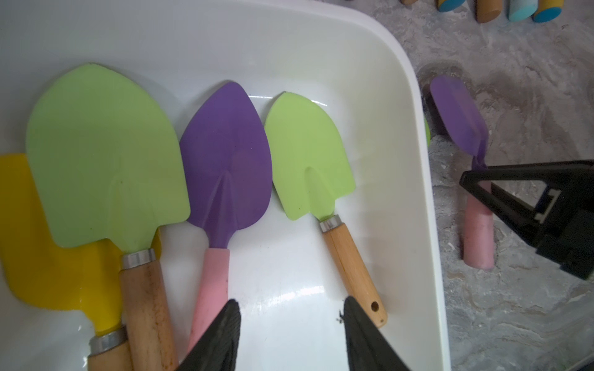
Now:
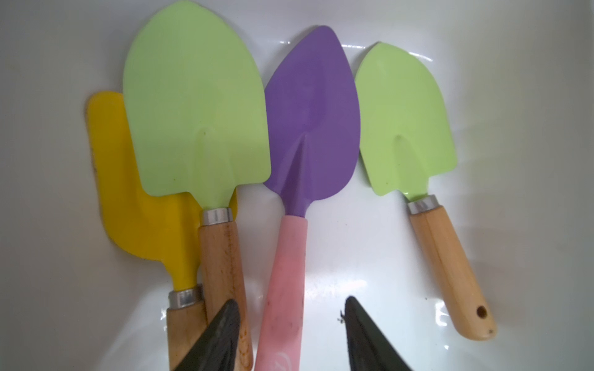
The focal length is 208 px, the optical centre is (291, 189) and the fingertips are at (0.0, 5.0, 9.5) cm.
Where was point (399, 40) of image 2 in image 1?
[301, 89]
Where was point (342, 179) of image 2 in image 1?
[260, 209]
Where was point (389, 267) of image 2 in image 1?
[308, 279]
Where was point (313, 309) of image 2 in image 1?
[244, 327]
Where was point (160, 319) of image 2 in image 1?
[82, 367]
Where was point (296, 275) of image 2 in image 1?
[217, 302]
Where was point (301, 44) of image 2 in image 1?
[212, 99]
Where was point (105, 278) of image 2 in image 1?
[14, 338]
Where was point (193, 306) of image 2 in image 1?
[116, 347]
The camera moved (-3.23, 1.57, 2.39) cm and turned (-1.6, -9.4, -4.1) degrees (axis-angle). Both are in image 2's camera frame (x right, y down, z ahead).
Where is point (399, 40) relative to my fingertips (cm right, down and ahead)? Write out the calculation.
Same point in image 1: (301, 89)
Lens distortion: small
Without the rotation = (301, 89) rotated by (1.6, 9.4, 4.1) degrees = (344, 81)
Parallax in x = 344 - 399 = -55 px
Pixels from centre = 344 - 291 = 53 px
Depth = (focal length · move right - pixels from centre · move ahead) / parallax = (208 · (-3.23) - 53 · 2.39) / (-55) = (-671.84 - 126.67) / (-55) = -798.51 / (-55) = 14.5 cm
Right of the camera ≈ 7.5 cm
Down from the camera ≈ -9.7 cm
Offset = (right, down, depth) - fingertips = (7.5, -9.7, 14.5) - (0.0, 5.0, 9.5) = (7.5, -14.7, 5.0) cm
Between the fingers? no
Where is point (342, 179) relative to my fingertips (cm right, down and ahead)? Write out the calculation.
Same point in image 1: (260, 209)
Lens distortion: small
Without the rotation = (260, 209) rotated by (1.6, 9.4, 4.1) degrees = (293, 202)
Parallax in x = 293 - 342 = -49 px
Pixels from centre = 293 - 291 = 2 px
Depth = (focal length · move right - pixels from centre · move ahead) / parallax = (208 · (-3.23) - 2 · 2.39) / (-49) = (-671.84 - 4.78) / (-49) = -676.62 / (-49) = 13.8 cm
Right of the camera = (x - centre x) · depth / focal length = (342 - 291) · 13.8 / 208 = 3.4 cm
Down from the camera = (y - centre y) · depth / focal length = (179 - 189) · 13.8 / 208 = -0.7 cm
Offset = (right, down, depth) - fingertips = (3.4, -0.7, 13.8) - (0.0, 5.0, 9.5) = (3.4, -5.7, 4.3) cm
Between the fingers? no
